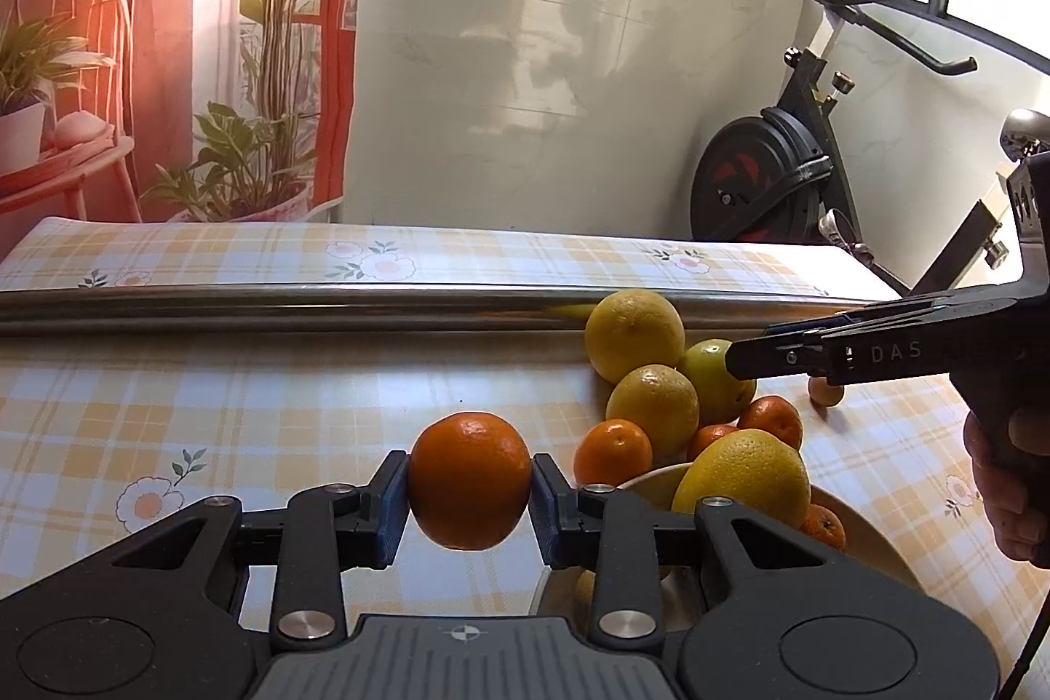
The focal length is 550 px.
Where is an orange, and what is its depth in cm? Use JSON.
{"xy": [470, 459], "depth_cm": 13.1}
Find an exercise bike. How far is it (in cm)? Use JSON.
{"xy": [769, 177], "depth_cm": 113.3}
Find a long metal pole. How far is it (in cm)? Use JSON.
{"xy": [215, 308], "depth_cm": 27.6}
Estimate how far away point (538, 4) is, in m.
1.164
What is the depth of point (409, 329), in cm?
30.8
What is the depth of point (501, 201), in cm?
148.3
